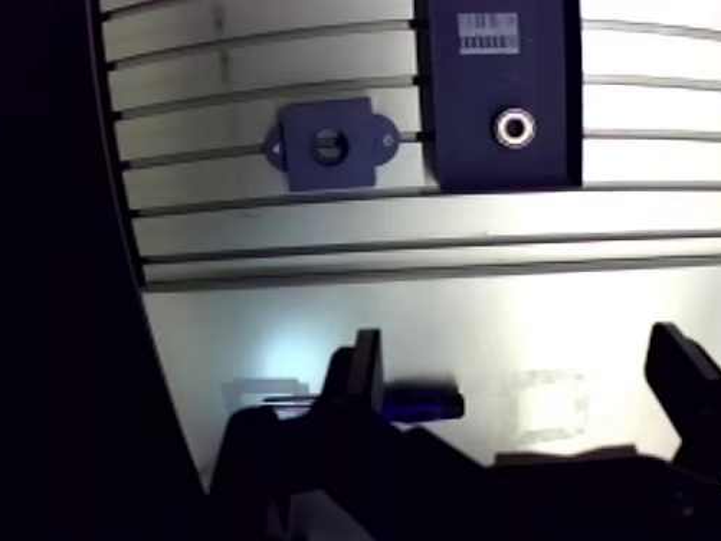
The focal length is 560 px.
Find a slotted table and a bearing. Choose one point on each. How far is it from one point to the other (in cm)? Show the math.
Slotted table: at (704, 216), depth ≈ 49.9 cm
Bearing: at (515, 127), depth ≈ 46.0 cm
Difference in the image plane ≈ 21.4 cm
Depth difference = 49.9 - 46.0 = 3.9 cm
Total distance = sqrt(difference in the image plane^2 + depth difference^2) = sqrt(21.4^2 + 3.9^2) = 21.8 cm
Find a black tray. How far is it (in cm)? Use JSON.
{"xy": [482, 150], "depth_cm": 47.1}
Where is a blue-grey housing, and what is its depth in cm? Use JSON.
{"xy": [327, 143], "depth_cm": 46.7}
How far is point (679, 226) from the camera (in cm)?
50.4
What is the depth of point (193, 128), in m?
0.465
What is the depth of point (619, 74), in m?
0.449
